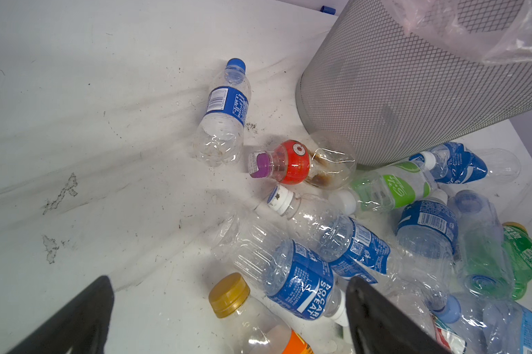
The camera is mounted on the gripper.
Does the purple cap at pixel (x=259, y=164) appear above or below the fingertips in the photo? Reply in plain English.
The purple cap at pixel (x=259, y=164) appears above the fingertips in the photo.
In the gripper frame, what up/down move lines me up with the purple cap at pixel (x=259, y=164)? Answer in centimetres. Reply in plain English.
In the gripper's frame, the vertical correction needed to align with the purple cap at pixel (x=259, y=164) is 5 centimetres down.
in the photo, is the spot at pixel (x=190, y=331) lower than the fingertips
Yes.
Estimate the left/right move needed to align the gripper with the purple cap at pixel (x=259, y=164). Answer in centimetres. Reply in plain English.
The left/right displacement of the purple cap at pixel (x=259, y=164) relative to the tool tip is 4 centimetres right.
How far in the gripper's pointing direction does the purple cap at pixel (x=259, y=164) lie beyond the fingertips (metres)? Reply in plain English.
For the fingertips to be even with the purple cap at pixel (x=259, y=164), the arm must advance 0.20 metres.
